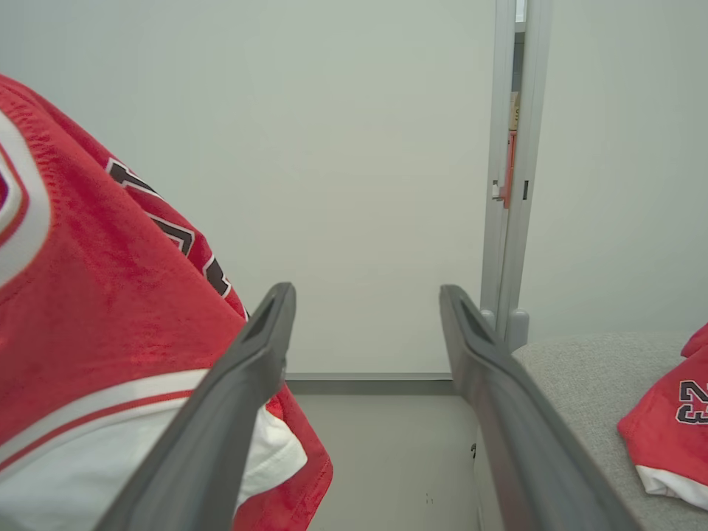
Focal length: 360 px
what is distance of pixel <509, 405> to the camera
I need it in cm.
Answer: 6.9cm
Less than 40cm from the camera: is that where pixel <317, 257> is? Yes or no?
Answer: no
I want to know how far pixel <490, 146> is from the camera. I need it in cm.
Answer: 63.0cm
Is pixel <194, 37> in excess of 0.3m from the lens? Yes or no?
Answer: yes
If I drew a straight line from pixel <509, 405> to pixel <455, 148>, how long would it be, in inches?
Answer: 24.9in
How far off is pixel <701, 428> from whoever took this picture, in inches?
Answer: 10.2in
